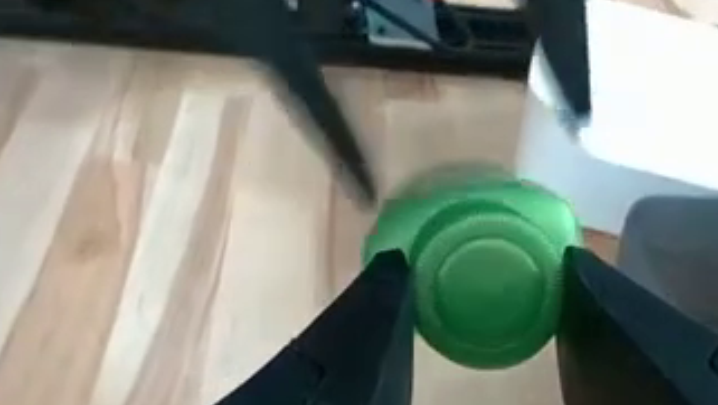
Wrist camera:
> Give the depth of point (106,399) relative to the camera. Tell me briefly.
It's about 323 mm away.
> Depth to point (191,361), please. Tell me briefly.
Depth: 339 mm.
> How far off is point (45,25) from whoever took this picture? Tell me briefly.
501 mm from the camera.
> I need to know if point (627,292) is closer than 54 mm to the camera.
no
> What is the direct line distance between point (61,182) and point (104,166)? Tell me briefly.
~24 mm
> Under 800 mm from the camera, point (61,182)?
yes
